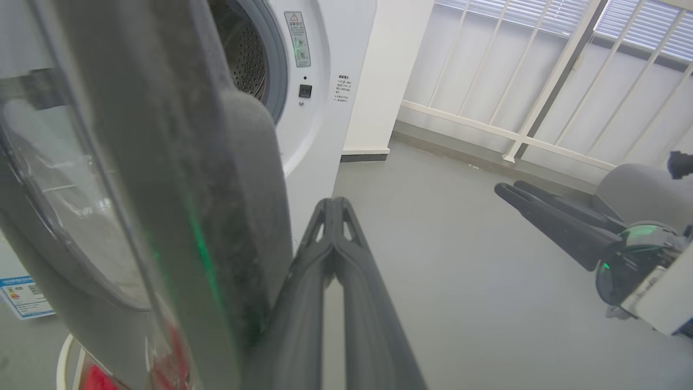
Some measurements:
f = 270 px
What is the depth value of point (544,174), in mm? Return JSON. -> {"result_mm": 1691}
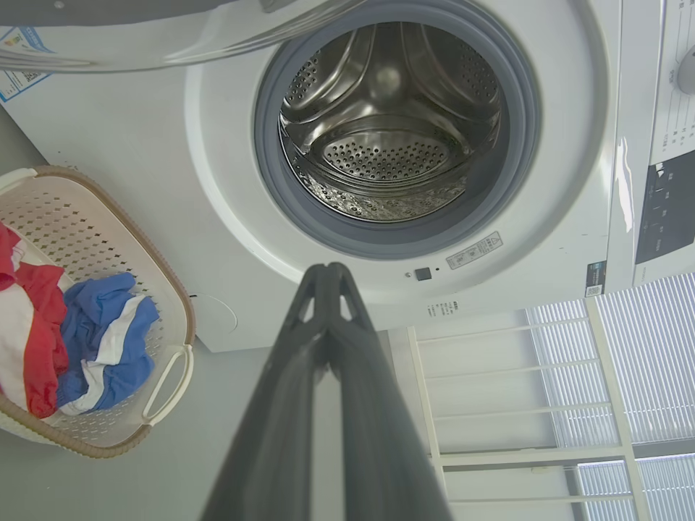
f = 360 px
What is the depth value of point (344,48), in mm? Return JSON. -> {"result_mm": 690}
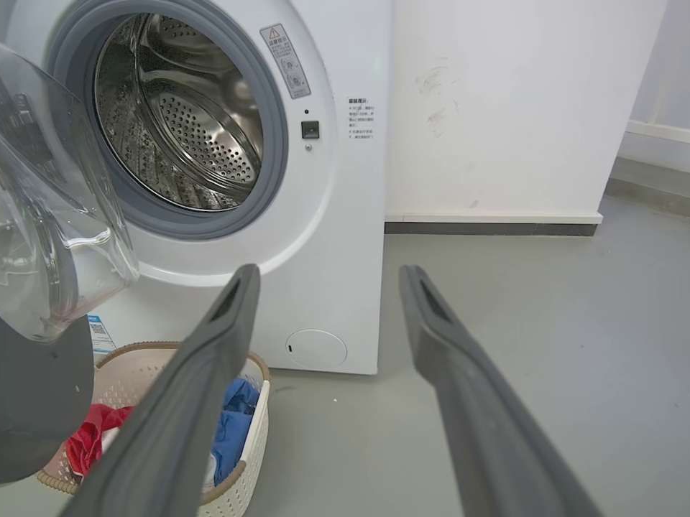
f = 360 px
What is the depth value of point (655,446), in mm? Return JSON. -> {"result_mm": 594}
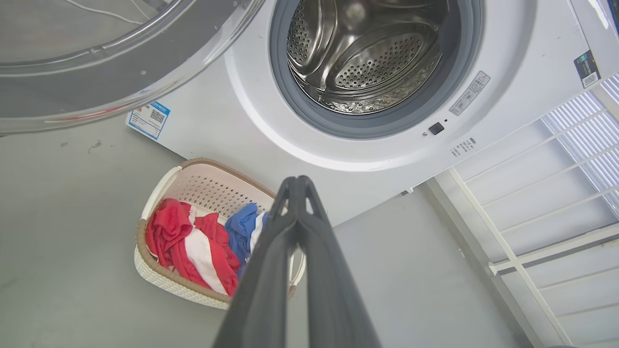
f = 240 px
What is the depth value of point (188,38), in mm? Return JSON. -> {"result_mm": 254}
